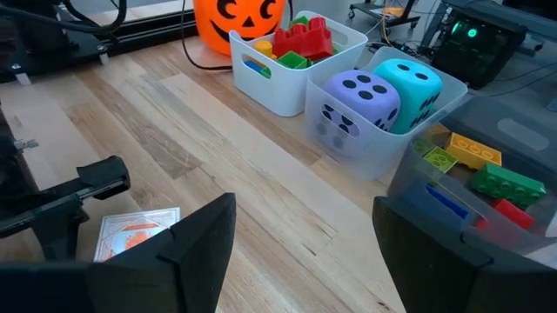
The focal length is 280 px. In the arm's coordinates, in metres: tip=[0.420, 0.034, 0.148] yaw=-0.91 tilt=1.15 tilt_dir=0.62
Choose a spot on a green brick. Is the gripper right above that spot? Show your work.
Green brick: at (496, 182)
Going straight down, the gripper lands: below the image
Error right in the image ~ 0.261 m
Error up in the image ~ 0.152 m
Image right, in the arm's axes = (cos(yaw), sin(yaw)) = (cos(-0.91), sin(-0.91)) = (0.614, -0.790)
Image up, in the arm's axes = (-sin(yaw), cos(yaw)) = (0.790, 0.614)
Move = error right * image right + error up * image up = 0.261 * (0.614, -0.790) + 0.152 * (0.790, 0.614) = (0.280, -0.113) m
Goal = tip + move = (0.420, 0.034) + (0.280, -0.113) = (0.700, -0.079) m
Distance to move = sqrt(0.280**2 + (-0.113)**2) = 0.302 m
Lined up (within 0.02 m)? 0.302 >= 0.02, so no
